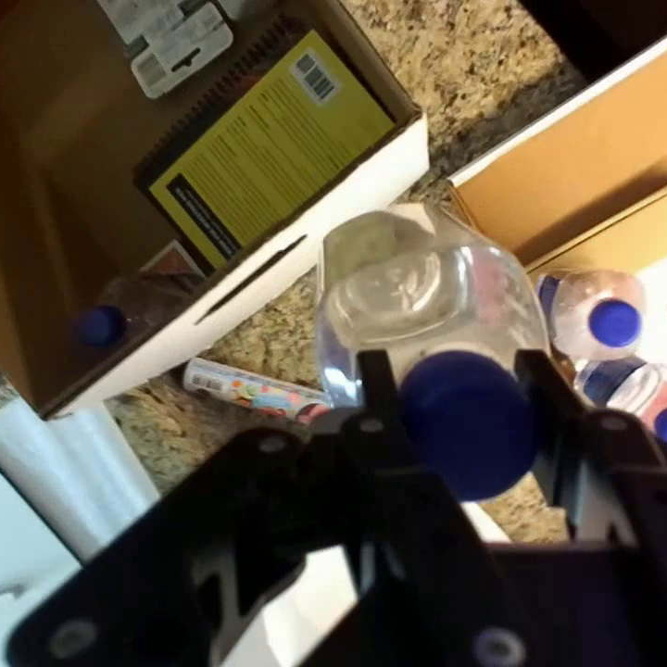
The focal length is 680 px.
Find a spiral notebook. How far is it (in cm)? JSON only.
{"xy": [283, 123], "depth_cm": 60.8}
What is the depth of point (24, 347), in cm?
47.7
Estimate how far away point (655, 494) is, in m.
0.10
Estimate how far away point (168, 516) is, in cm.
10.0
